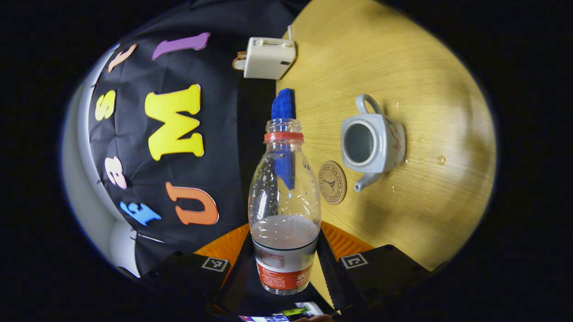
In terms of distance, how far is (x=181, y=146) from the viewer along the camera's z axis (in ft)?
1.633

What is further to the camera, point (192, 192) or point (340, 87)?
point (192, 192)

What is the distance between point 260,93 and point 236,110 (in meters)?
0.125

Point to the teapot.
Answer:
(372, 142)

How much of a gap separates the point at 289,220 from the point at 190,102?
2.049 ft

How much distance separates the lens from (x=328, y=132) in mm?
262

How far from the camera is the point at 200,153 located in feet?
1.731

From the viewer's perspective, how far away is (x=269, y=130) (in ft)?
0.329

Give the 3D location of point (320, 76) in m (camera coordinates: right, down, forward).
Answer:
(0.073, -0.207, 0.258)

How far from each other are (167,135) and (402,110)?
73.6cm

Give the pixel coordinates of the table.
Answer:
[405, 63]

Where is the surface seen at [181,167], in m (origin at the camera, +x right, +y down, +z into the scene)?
(-0.465, 0.033, 0.522)

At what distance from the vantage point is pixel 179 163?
51.5 cm

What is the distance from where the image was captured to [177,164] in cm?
51.4

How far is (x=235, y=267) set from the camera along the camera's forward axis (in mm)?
63

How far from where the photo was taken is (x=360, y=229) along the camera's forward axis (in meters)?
0.181

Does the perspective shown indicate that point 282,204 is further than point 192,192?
No

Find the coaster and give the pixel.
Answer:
[332, 182]

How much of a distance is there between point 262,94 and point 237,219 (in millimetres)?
659

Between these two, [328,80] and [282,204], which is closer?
[282,204]
